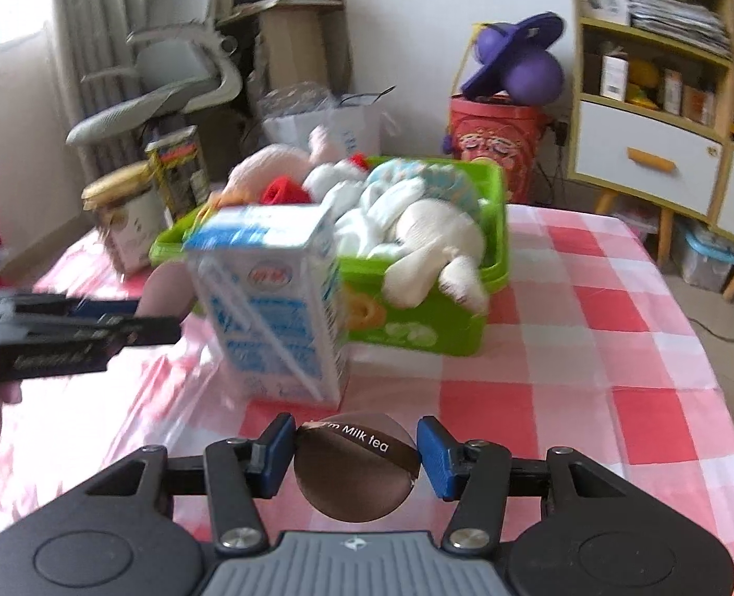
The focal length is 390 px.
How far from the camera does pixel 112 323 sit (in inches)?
6.16

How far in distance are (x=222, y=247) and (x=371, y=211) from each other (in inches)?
4.42

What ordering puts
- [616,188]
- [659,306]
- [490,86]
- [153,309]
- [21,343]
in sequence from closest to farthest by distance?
[21,343]
[153,309]
[659,306]
[616,188]
[490,86]

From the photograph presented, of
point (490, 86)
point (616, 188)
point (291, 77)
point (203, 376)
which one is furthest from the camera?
point (291, 77)

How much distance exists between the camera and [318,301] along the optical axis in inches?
6.70

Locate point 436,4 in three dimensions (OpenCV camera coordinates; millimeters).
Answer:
(224, -932, 954)

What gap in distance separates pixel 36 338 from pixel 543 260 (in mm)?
361

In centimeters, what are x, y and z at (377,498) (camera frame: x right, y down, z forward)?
(0.4, 6.4, 11.2)

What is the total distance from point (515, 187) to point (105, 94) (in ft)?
5.146

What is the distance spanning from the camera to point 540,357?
22.9 cm

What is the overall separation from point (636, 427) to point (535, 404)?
67 mm

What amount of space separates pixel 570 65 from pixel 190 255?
1.112 m

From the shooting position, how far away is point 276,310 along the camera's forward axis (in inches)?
6.88

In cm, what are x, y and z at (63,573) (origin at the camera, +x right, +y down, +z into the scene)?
(-4.5, 3.9, 3.2)

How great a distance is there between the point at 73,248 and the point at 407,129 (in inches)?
44.20

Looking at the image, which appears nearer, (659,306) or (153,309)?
(153,309)

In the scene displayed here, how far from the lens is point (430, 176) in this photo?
242 mm

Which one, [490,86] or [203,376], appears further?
[490,86]

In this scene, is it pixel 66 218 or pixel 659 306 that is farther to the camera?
pixel 66 218

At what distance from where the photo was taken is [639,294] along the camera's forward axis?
0.904 feet

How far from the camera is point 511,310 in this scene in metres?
0.268

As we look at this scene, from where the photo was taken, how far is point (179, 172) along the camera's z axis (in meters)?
0.336

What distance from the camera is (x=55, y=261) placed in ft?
4.080
